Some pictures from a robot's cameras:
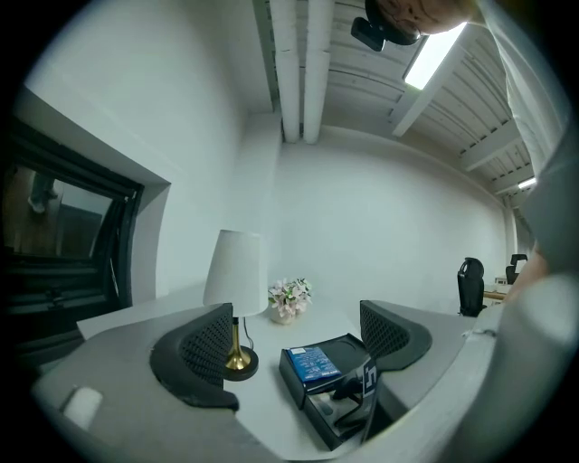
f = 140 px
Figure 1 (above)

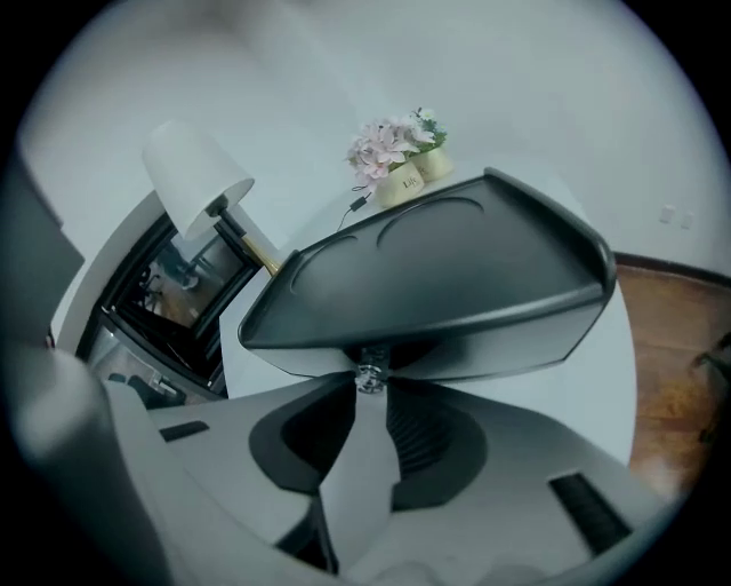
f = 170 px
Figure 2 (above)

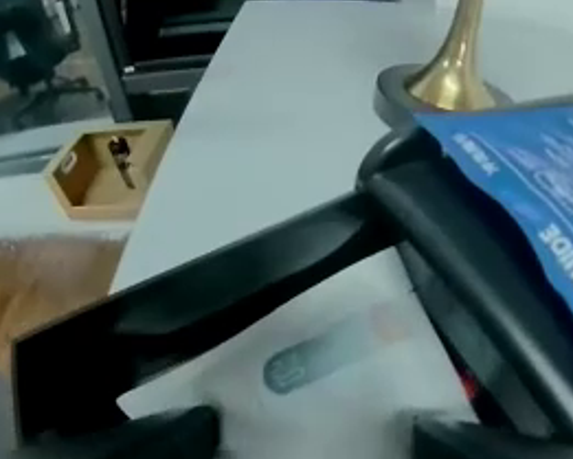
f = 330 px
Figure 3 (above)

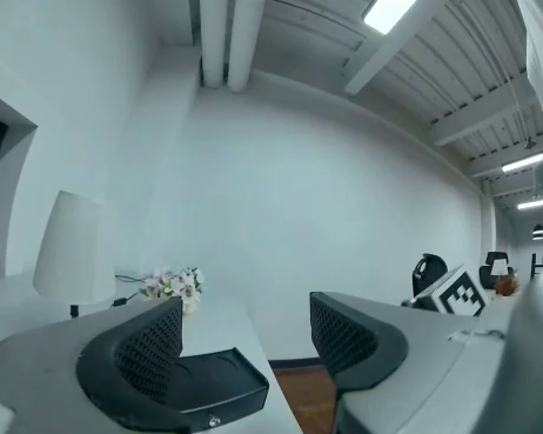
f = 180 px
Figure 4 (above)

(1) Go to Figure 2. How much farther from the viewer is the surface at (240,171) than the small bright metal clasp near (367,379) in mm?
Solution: 95 mm.
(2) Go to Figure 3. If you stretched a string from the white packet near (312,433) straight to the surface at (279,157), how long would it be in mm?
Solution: 177 mm.
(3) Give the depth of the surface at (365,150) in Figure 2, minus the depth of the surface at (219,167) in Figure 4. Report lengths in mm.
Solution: -969 mm.
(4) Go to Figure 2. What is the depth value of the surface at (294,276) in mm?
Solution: 174 mm.
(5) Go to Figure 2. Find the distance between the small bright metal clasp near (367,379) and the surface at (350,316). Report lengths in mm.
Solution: 44 mm.
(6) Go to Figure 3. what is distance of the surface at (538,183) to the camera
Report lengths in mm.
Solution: 78 mm.
